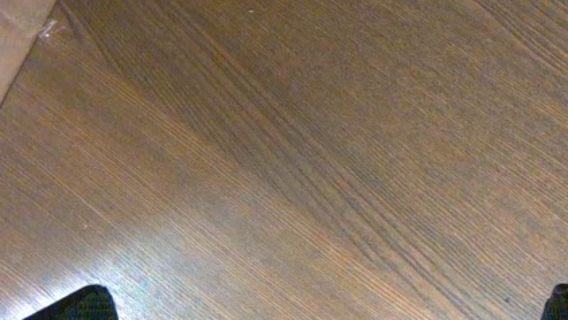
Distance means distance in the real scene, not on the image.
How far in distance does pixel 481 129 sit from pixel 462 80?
0.03 metres

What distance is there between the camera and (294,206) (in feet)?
1.00

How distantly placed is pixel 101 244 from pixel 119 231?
0.02 metres

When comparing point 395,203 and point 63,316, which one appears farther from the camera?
point 395,203

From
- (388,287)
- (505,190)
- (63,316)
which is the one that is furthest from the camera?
(388,287)

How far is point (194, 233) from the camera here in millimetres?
327

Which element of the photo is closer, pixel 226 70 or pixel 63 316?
pixel 63 316

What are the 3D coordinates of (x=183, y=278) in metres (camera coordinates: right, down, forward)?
(-0.073, 0.088, 0.334)

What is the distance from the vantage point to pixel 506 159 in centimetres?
26.1

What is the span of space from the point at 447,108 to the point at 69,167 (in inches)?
11.06

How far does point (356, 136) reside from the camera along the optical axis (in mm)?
287

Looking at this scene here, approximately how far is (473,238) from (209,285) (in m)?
0.19

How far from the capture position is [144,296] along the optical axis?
0.34 metres

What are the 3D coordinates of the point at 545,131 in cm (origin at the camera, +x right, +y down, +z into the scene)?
(16.2, -1.8, 25.3)

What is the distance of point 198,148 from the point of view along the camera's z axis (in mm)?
320

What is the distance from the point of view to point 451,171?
0.27m

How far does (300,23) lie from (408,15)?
0.07 m

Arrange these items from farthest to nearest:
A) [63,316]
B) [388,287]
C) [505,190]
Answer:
[388,287]
[505,190]
[63,316]

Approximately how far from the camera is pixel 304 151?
29.8cm

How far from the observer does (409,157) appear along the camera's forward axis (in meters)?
0.28

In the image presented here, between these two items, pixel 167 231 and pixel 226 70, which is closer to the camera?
pixel 226 70

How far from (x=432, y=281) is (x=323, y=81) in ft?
0.50

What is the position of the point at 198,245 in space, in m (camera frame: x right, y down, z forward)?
(-0.061, 0.062, 0.328)
